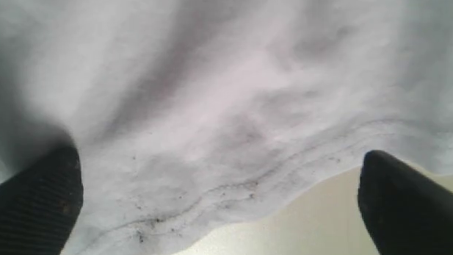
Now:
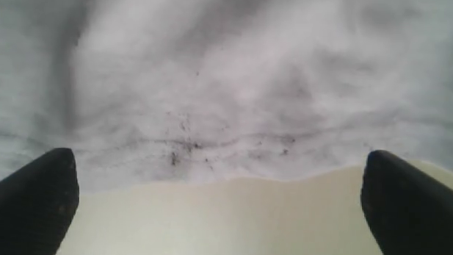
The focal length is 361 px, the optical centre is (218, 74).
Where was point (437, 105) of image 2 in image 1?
[394, 101]
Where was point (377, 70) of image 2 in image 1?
[324, 91]
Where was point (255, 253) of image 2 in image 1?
out of view
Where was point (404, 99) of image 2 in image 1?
[359, 107]
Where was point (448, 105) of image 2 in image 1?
[405, 97]
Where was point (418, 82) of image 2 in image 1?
[368, 88]
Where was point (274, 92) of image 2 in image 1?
[223, 144]
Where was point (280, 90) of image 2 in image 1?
[229, 141]
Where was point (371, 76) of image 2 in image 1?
[319, 99]
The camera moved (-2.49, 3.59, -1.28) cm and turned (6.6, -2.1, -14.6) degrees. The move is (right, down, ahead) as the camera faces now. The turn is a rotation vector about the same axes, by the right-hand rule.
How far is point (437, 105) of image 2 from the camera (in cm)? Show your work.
Same point in image 1: (394, 101)
Lens distortion: small
With the camera's turn undone = (394, 101) rotated by (-6.6, 2.1, 14.6) degrees = (396, 191)
Parallax in y = 191 − 105 = 86 px
Pixels from centre = 191 − 74 = 117 px
Depth = (focal length × move down − pixels from centre × move ahead) / parallax = (361 × 3.59 − 117 × (-1.28)) / 86 = (1295.99 − (-149.76)) / 86 = 1445.75 / 86 = 16.8 cm
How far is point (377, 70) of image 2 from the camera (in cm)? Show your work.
Same point in image 1: (324, 91)
Lens distortion: small
With the camera's turn undone = (324, 91) rotated by (-6.6, 2.1, 14.6) degrees = (327, 162)
Parallax in y = 162 − 70 = 92 px
Pixels from centre = 162 − 74 = 88 px
Depth = (focal length × move down − pixels from centre × move ahead) / parallax = (361 × 3.59 − 88 × (-1.28)) / 92 = (1295.99 − (-112.64)) / 92 = 1408.63 / 92 = 15.3 cm
